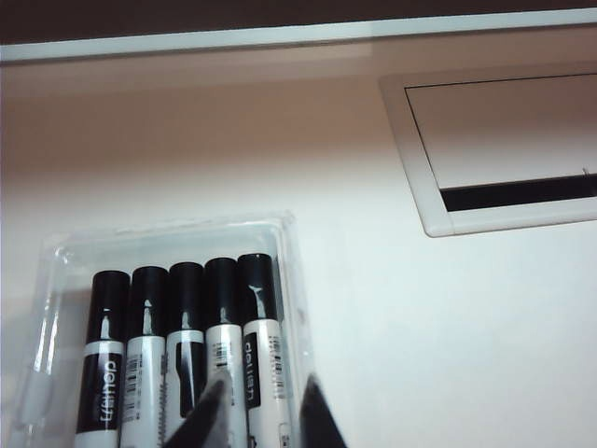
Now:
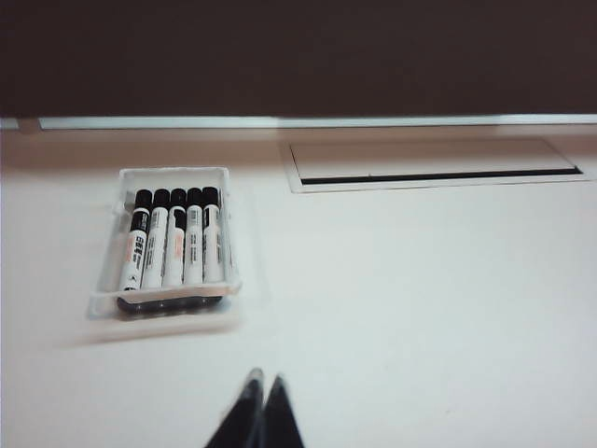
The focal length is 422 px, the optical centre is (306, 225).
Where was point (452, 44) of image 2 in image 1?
out of view
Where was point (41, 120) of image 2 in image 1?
out of view
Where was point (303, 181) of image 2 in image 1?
[447, 198]
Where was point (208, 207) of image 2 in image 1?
[255, 330]
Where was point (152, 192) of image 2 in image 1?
[128, 278]
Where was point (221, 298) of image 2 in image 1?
out of view
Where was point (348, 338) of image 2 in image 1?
out of view
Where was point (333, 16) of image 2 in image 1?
out of view
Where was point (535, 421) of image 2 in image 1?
out of view
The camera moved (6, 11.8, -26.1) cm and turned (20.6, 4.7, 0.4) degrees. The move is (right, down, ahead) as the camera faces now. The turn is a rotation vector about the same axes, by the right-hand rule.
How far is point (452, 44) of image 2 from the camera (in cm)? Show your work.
Match in image 1: out of view, so can't triangulate
Depth by eye: about 53.1 cm
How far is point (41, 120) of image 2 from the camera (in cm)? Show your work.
Match in image 1: out of view, so can't triangulate
Depth by eye: about 52.0 cm
